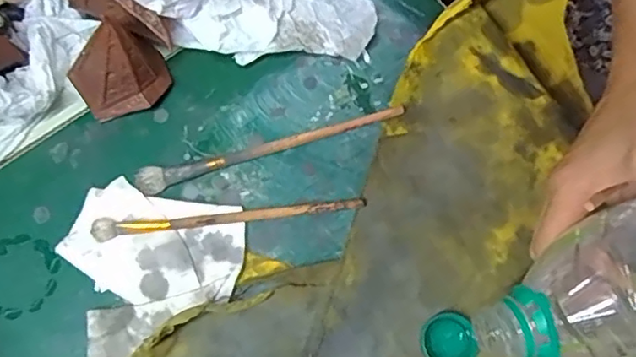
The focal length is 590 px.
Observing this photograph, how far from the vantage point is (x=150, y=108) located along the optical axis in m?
0.394

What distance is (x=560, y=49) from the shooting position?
47.6 cm

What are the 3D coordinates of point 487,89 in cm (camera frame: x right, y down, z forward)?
(11.7, -6.1, 40.9)

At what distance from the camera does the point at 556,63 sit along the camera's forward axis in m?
0.479

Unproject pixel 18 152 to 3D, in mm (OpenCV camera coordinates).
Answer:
(-201, -18, 387)

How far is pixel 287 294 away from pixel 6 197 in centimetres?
19.6

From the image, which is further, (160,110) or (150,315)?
(160,110)

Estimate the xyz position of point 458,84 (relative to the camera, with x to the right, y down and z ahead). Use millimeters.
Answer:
(97, -65, 410)

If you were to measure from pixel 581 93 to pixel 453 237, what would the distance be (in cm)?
19.4

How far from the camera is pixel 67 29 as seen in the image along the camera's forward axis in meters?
0.407

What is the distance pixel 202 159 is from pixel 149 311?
0.102 metres

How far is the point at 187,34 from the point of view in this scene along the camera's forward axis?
0.400 m

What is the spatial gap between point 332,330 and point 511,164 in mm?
162

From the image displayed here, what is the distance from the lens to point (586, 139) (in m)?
0.330

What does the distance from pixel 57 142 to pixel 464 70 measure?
0.284 metres

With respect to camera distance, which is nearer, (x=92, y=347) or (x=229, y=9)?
(x=92, y=347)

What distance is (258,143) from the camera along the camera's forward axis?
15.59 inches

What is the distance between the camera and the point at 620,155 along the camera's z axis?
1.017ft

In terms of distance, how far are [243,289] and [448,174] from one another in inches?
6.04

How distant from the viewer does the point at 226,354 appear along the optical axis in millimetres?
352

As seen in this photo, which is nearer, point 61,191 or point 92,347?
point 92,347
